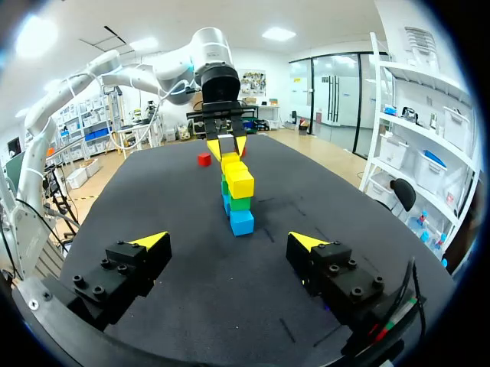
**Question:** Scrolling through this picture from its upper end, which of the blue cube at (242, 219) or the red cube at (204, 157) do you come across first?
**Answer:** the red cube

**Question:** Starting a slow upward pan at the bottom of the picture, which would a viewer see before the other: the red cube at (204, 157) or the blue cube at (242, 219)?
**Answer:** the blue cube

**Question:** If a radar at the camera scanned the scene, which of the red cube at (204, 157) or the green cube at (237, 204) would give the shorter echo delay?
**Answer:** the green cube

**Question:** Under the rule 'ignore the yellow cube at (240, 183) unless it is the farther of it and the red cube at (204, 157) from the lens', is the yellow cube at (240, 183) ignored?
**Answer:** yes

